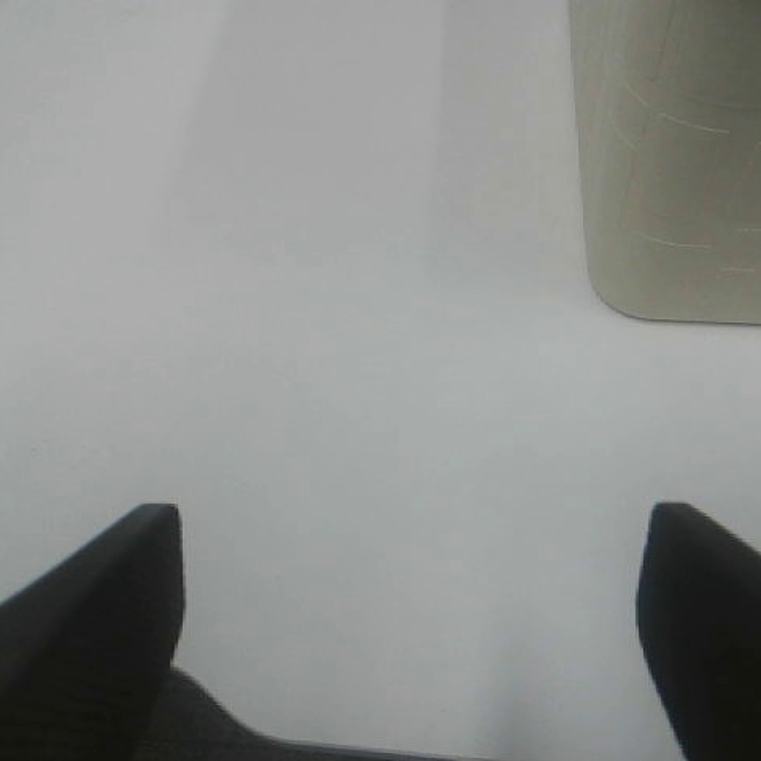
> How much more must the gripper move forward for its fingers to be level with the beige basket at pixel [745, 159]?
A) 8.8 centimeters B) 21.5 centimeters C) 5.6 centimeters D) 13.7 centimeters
B) 21.5 centimeters
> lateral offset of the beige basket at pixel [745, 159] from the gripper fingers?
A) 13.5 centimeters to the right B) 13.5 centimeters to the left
A) 13.5 centimeters to the right
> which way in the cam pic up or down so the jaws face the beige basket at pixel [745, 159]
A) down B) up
B) up
